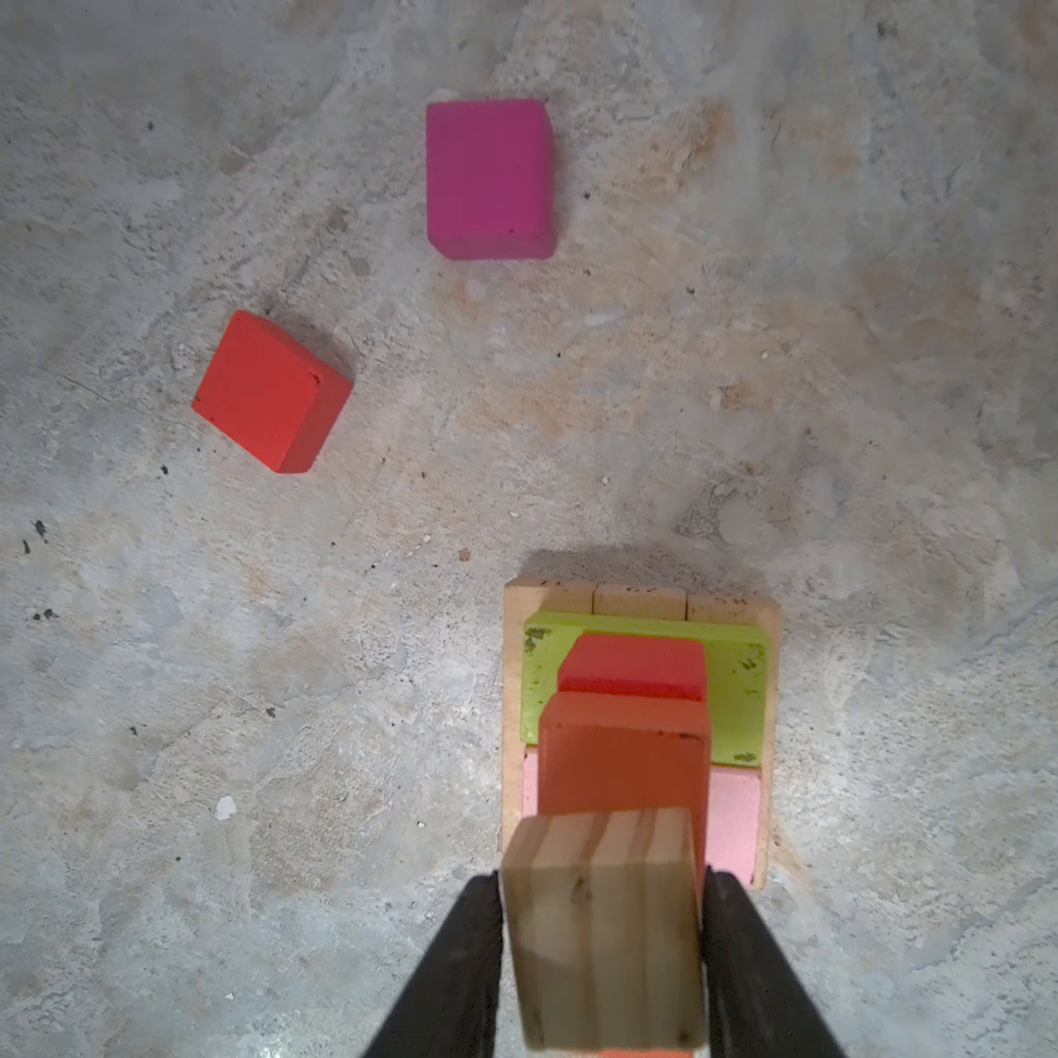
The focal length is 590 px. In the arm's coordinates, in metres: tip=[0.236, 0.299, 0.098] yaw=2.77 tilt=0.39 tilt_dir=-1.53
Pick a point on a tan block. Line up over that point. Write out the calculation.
Tan block: at (602, 923)
Where the gripper would land: (593, 910)
Error right in the image ~ 0.002 m
Error up in the image ~ 0.002 m
Image right, in the arm's axes = (cos(yaw), sin(yaw)) = (cos(2.77), sin(2.77)) = (-0.932, 0.363)
Image up, in the arm's axes = (-sin(yaw), cos(yaw)) = (-0.363, -0.932)
Move = error right * image right + error up * image up = 0.002 * (-0.932, 0.363) + 0.002 * (-0.363, -0.932) = (-0.003, -0.001) m
Goal = tip + move = (0.236, 0.299) + (-0.003, -0.001) = (0.233, 0.298) m
Distance to move = sqrt((-0.003)**2 + (-0.001)**2) = 0.003 m
Lined up already (within 0.02 m)? 0.003 < 0.02, so yes
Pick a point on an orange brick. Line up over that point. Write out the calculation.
Orange brick: at (624, 751)
Where the gripper would land: (593, 910)
Error right in the image ~ 0.004 m
Error up in the image ~ 0.021 m
Image right, in the arm's axes = (cos(yaw), sin(yaw)) = (cos(2.77), sin(2.77)) = (-0.932, 0.363)
Image up, in the arm's axes = (-sin(yaw), cos(yaw)) = (-0.363, -0.932)
Move = error right * image right + error up * image up = 0.004 * (-0.932, 0.363) + 0.021 * (-0.363, -0.932) = (-0.011, -0.018) m
Goal = tip + move = (0.236, 0.299) + (-0.011, -0.018) = (0.225, 0.281) m
Distance to move = sqrt((-0.011)**2 + (-0.018)**2) = 0.021 m
Lined up already (within 0.02 m)? 0.021 >= 0.02, so no
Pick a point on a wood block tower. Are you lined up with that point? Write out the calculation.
Wood block tower: at (739, 698)
Where the gripper would land: (593, 910)
Error right in the image ~ 0.026 m
Error up in the image ~ 0.016 m
Image right, in the arm's axes = (cos(yaw), sin(yaw)) = (cos(2.77), sin(2.77)) = (-0.932, 0.363)
Image up, in the arm's axes = (-sin(yaw), cos(yaw)) = (-0.363, -0.932)
Move = error right * image right + error up * image up = 0.026 * (-0.932, 0.363) + 0.016 * (-0.363, -0.932) = (-0.030, -0.005) m
Goal = tip + move = (0.236, 0.299) + (-0.030, -0.005) = (0.206, 0.294) m
Distance to move = sqrt((-0.030)**2 + (-0.005)**2) = 0.030 m
Lined up (within 0.02 m)? 0.030 >= 0.02, so no
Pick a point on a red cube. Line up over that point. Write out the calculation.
Red cube: at (271, 394)
Where the gripper would land: (593, 910)
Error right in the image ~ -0.099 m
Error up in the image ~ 0.087 m
Image right, in the arm's axes = (cos(yaw), sin(yaw)) = (cos(2.77), sin(2.77)) = (-0.932, 0.363)
Image up, in the arm's axes = (-sin(yaw), cos(yaw)) = (-0.363, -0.932)
Move = error right * image right + error up * image up = -0.099 * (-0.932, 0.363) + 0.087 * (-0.363, -0.932) = (0.061, -0.117) m
Goal = tip + move = (0.236, 0.299) + (0.061, -0.117) = (0.297, 0.182) m
Distance to move = sqrt(0.061**2 + (-0.117)**2) = 0.132 m
Lined up already (within 0.02 m)? 0.132 >= 0.02, so no
